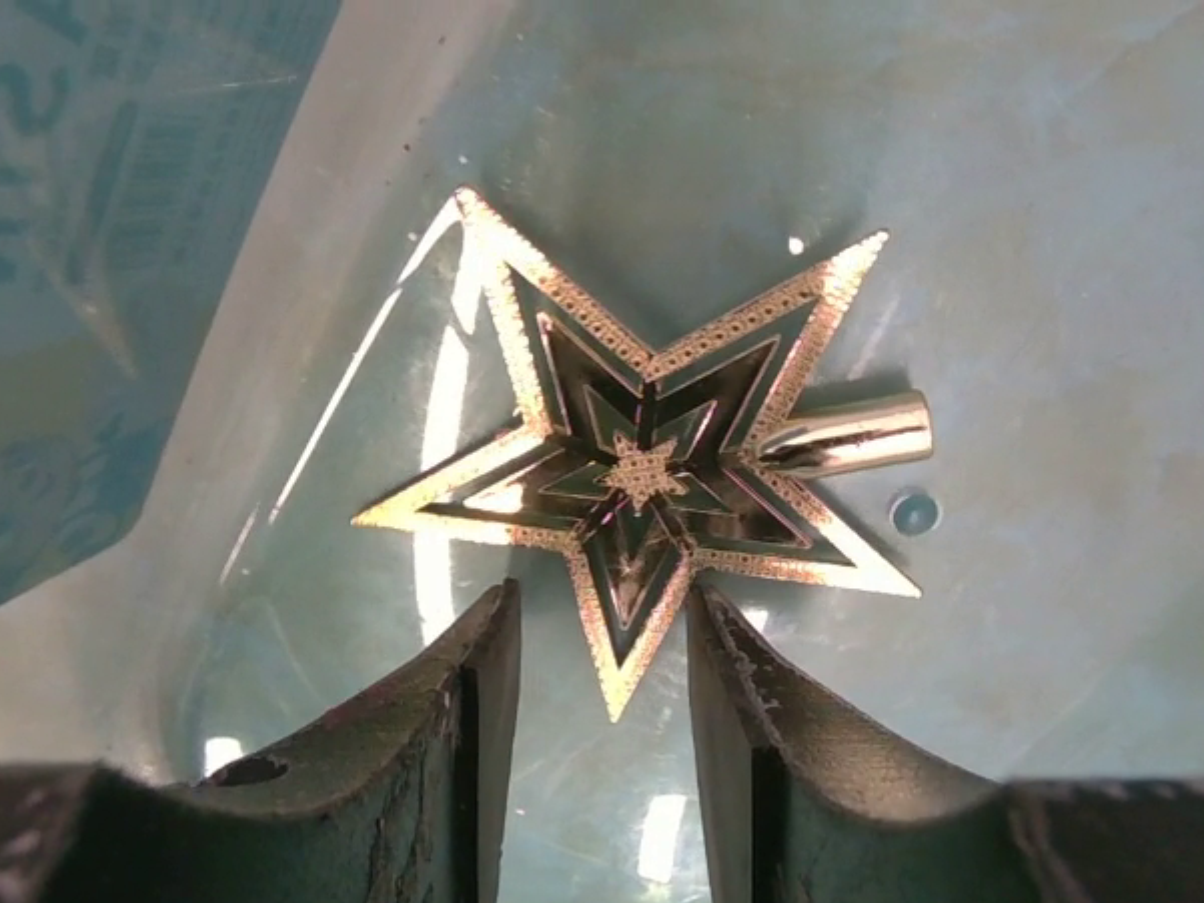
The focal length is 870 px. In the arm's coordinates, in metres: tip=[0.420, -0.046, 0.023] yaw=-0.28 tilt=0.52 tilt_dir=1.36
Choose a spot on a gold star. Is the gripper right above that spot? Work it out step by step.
Gold star: at (646, 429)
Spot straight below the gripper: (603, 601)
Error right in the picture ≈ 0.007 m
Error up in the picture ≈ 0.031 m
Picture right, in the arm's axes = (cos(yaw), sin(yaw)) = (cos(-0.28), sin(-0.28)) = (0.961, -0.276)
Picture up, in the arm's axes = (-sin(yaw), cos(yaw)) = (0.276, 0.961)
Move = error right * picture right + error up * picture up = 0.007 * (0.961, -0.276) + 0.031 * (0.276, 0.961) = (0.015, 0.028) m
Target = tip + move = (0.420, -0.046) + (0.015, 0.028) = (0.435, -0.018) m
Distance to move = sqrt(0.015^2 + 0.028^2) = 0.032 m
Lined up (within 0.02 m)? 0.032 >= 0.02, so no
